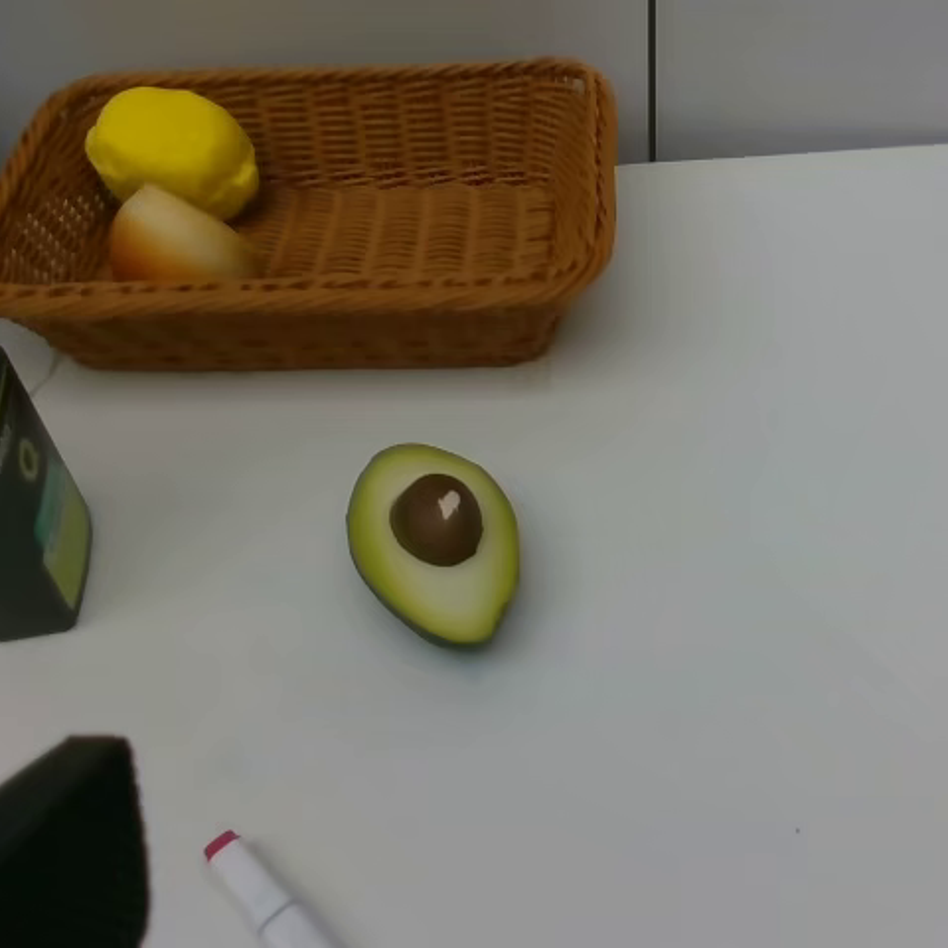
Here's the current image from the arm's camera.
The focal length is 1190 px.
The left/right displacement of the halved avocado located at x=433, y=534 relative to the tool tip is 0.047 m to the left.
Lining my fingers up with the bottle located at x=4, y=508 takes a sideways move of 0.195 m to the left.
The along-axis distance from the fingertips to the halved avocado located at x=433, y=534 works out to 0.301 m.
